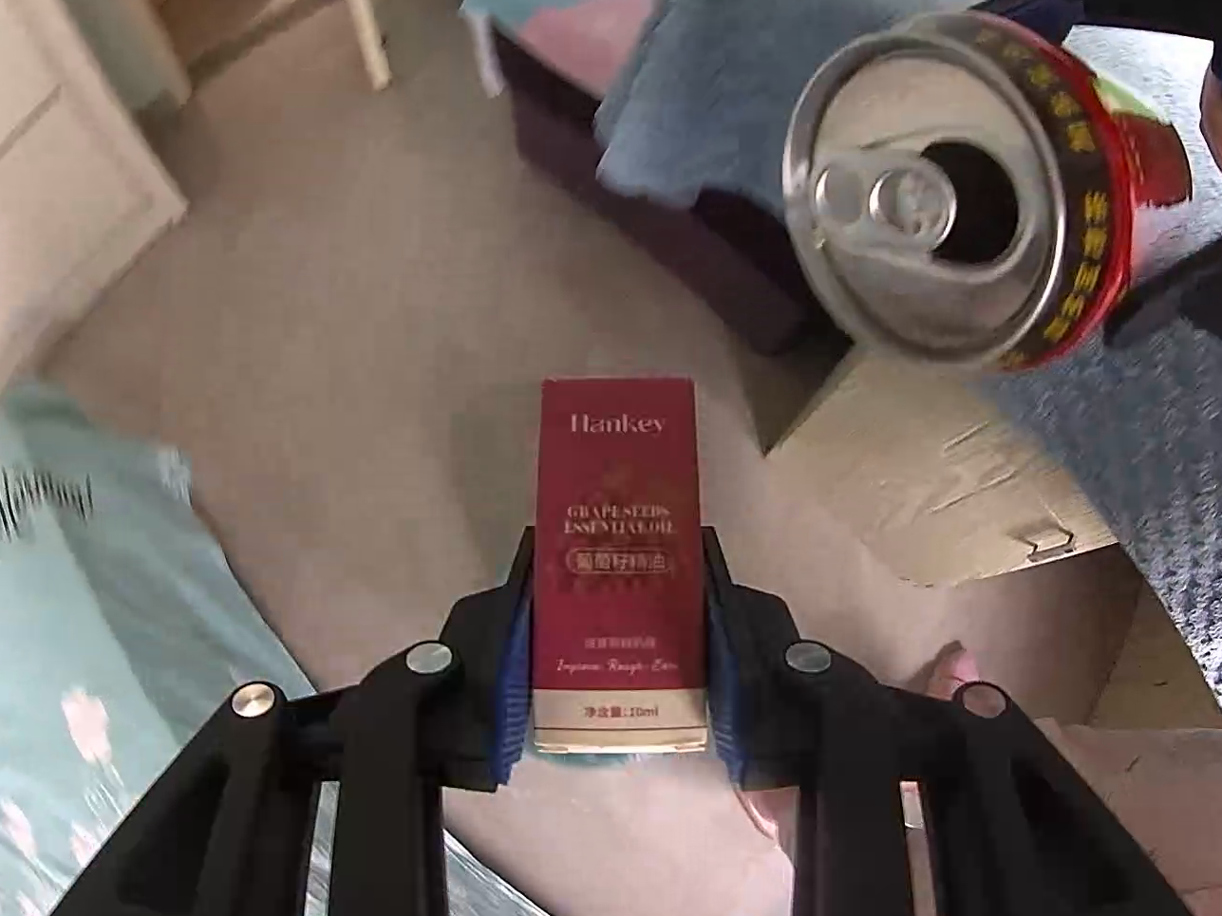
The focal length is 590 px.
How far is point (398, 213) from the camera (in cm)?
106.2
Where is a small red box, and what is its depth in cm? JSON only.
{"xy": [619, 657], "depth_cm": 9.4}
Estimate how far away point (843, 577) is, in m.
0.861
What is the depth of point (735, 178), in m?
0.339
